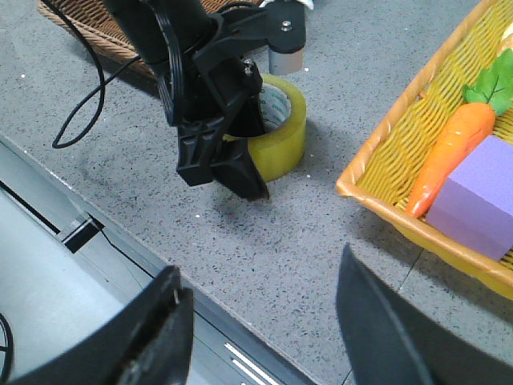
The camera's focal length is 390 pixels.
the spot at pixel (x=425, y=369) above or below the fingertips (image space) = below
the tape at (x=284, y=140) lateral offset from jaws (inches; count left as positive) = -0.9
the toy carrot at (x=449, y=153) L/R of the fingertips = right
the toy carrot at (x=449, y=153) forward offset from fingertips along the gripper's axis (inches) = 9.1
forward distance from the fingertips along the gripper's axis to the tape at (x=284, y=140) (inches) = 9.6
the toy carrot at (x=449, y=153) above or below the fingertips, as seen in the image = above
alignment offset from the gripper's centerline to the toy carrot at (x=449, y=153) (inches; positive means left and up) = (-6.4, -1.0)
